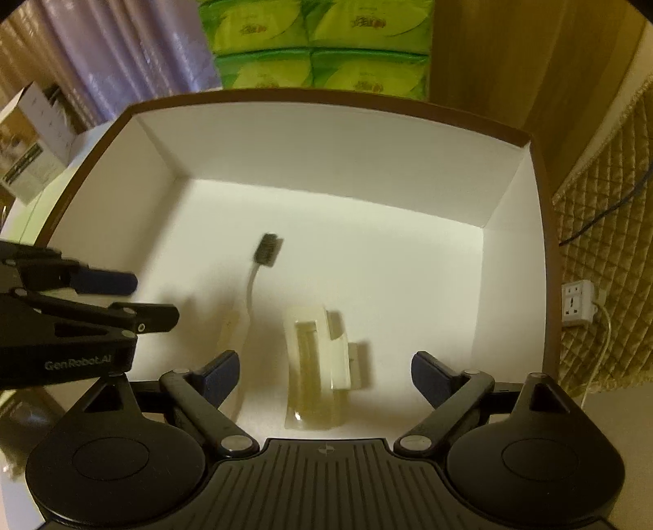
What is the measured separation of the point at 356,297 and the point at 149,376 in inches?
7.69

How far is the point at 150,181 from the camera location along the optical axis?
27.9cm

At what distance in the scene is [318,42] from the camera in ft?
0.850

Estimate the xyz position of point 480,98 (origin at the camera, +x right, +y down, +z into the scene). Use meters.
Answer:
(0.266, -0.315, 0.402)

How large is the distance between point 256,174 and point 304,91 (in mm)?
113

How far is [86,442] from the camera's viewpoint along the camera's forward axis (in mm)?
44

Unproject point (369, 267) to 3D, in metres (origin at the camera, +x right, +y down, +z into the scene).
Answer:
(0.037, -0.013, 0.251)

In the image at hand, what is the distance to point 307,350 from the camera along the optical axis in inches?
8.01

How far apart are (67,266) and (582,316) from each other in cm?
65.8

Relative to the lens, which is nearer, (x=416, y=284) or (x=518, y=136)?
(x=518, y=136)

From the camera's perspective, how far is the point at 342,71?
0.946ft

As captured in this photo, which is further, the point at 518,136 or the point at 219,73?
the point at 219,73

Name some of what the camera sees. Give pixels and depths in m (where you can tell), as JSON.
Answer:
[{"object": "clear holder", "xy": [316, 359]}, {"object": "toothbrush", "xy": [265, 248], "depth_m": 0.256}]

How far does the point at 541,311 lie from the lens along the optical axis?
0.395 ft

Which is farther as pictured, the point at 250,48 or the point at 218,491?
the point at 250,48

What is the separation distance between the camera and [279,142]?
0.759 feet

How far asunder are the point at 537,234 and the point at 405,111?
11.2 cm

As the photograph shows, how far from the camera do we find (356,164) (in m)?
0.232
